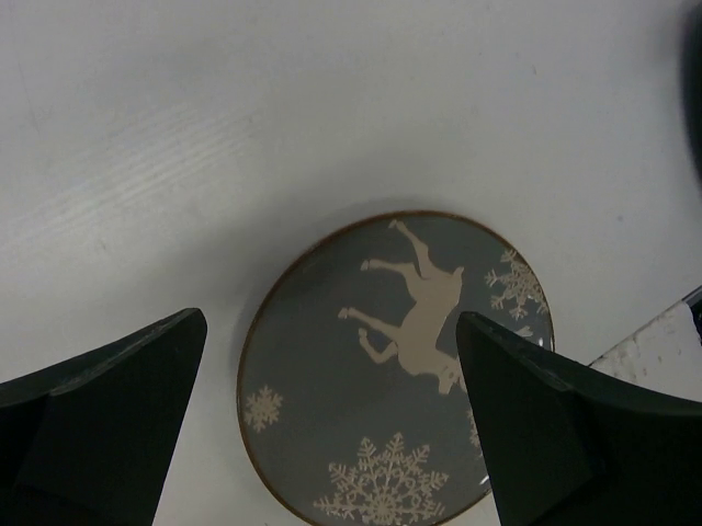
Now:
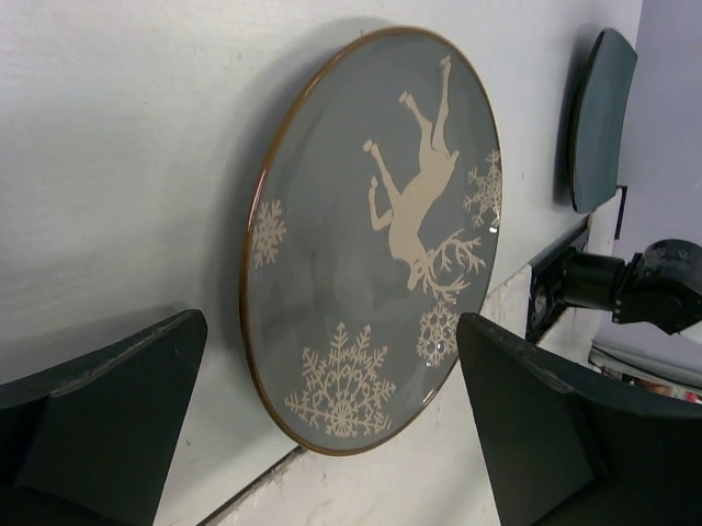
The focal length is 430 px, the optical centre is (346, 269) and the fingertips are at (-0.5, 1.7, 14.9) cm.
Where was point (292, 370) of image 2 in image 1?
[319, 482]
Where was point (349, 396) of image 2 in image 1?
[389, 490]
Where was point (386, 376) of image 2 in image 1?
[435, 468]
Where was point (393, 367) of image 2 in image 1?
[441, 460]
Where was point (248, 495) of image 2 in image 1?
out of view
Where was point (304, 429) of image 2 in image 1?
[336, 521]
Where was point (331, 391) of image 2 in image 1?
[368, 489]
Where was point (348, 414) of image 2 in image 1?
[390, 505]
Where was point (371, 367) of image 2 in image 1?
[412, 464]
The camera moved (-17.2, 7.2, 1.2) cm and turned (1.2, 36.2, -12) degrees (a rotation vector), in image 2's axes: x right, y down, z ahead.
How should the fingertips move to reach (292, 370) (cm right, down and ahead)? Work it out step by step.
In image 1: (319, 482)
Lens distortion: small
Without the rotation = (319, 482) rotated by (-1.2, -36.2, 12) degrees = (-85, 521)
Parallax in x = -85 - 292 = -377 px
Pixels from centre = -85 - 346 = -431 px
Depth = (focal length × move right - pixels from centre × move ahead) / parallax = (430 × (-17.2) - (-431) × 1.2) / (-377) = (-7396 - (-517.2)) / (-377) = -6878.8 / (-377) = 18.2 cm
Right of the camera = (x - centre x) × depth / focal length = (292 - 346) × 18.2 / 430 = -2.3 cm
Down from the camera = (y - centre y) × depth / focal length = (370 - 269) × 18.2 / 430 = 4.3 cm
Offset = (right, down, depth) - fingertips = (-2.3, 4.3, 18.2) - (-0.5, 1.7, 14.9) = (-1.8, 2.6, 3.3) cm
Between the fingers? no
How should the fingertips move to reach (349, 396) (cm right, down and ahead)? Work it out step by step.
In image 1: (389, 490)
Lens distortion: small
Without the rotation = (389, 490) rotated by (-1.2, -36.2, 12) degrees = (29, 519)
Parallax in x = 29 - 349 = -320 px
Pixels from centre = 29 - 346 = -317 px
Depth = (focal length × move right - pixels from centre × move ahead) / parallax = (430 × (-17.2) - (-317) × 1.2) / (-320) = (-7396 - (-380.4)) / (-320) = -7015.6 / (-320) = 21.9 cm
Right of the camera = (x - centre x) × depth / focal length = (349 - 346) × 21.9 / 430 = 0.2 cm
Down from the camera = (y - centre y) × depth / focal length = (396 - 269) × 21.9 / 430 = 6.5 cm
Offset = (right, down, depth) - fingertips = (0.2, 6.5, 21.9) - (-0.5, 1.7, 14.9) = (0.7, 4.8, 7.0) cm
Between the fingers? no
